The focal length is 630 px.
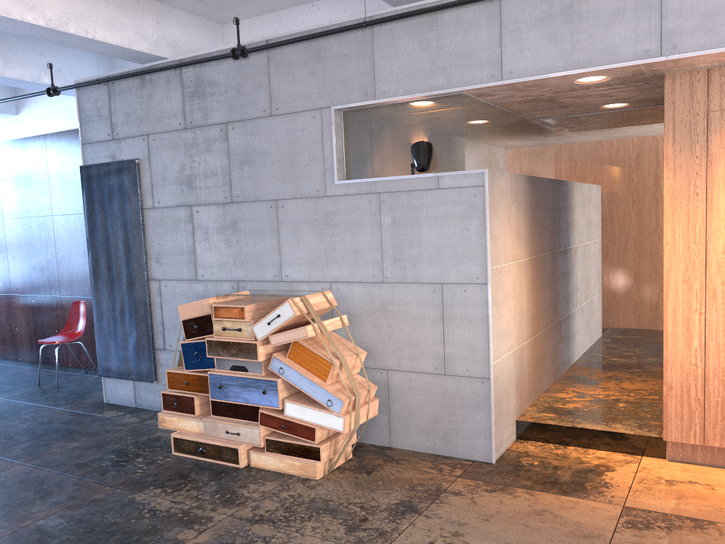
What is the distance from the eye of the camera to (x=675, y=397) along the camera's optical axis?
4.43 m

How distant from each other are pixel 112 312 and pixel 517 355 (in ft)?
13.5

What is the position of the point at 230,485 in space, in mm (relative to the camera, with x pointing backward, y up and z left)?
(-4436, -1413, 1122)

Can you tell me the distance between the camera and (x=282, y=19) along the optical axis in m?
6.34

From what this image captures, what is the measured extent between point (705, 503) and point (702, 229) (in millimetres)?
1762

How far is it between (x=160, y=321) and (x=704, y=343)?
4803 millimetres

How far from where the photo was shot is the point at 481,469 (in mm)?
4517

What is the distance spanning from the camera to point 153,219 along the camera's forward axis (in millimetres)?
6064

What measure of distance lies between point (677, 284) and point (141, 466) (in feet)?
13.8

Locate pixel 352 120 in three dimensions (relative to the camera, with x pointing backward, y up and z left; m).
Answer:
(-5.00, 1.32, 0.30)

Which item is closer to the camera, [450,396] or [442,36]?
[442,36]

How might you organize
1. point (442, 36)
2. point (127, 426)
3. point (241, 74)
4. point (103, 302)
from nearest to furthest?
point (442, 36) → point (241, 74) → point (127, 426) → point (103, 302)

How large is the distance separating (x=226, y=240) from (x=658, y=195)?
582 cm

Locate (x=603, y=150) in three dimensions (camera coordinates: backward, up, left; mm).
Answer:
(-8664, 1867, -2961)

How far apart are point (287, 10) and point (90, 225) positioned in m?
2.96

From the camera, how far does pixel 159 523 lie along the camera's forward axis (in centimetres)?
391

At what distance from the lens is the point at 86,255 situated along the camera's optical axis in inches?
322

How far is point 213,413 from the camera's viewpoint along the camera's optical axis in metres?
4.99

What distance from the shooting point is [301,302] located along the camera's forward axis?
449 cm

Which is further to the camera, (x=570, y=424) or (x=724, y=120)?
(x=570, y=424)

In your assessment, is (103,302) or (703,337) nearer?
(703,337)

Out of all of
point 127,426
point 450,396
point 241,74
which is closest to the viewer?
point 450,396

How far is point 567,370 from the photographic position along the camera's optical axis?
21.7 ft
